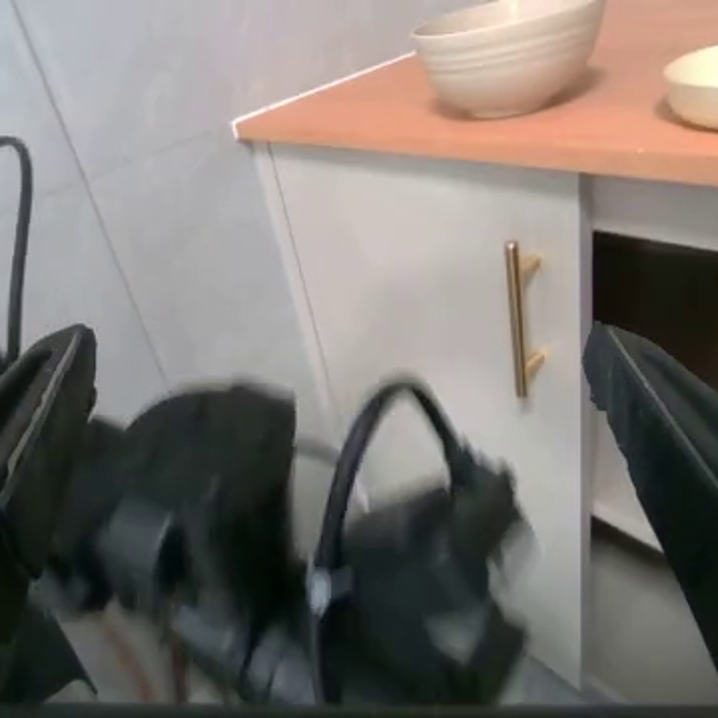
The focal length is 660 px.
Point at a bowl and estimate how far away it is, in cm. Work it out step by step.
Location: (505, 50)
Edge pixels: (419, 58), (587, 58)
Apparent span = 587 − 419 = 168 px
Physical span ≈ 12.2 cm
Distance = focal length × physical span ÷ apparent span = 660 × 12.2 ÷ 168 = 47.9 cm
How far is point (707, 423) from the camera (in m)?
0.092
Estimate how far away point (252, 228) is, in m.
0.806
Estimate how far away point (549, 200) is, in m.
0.472
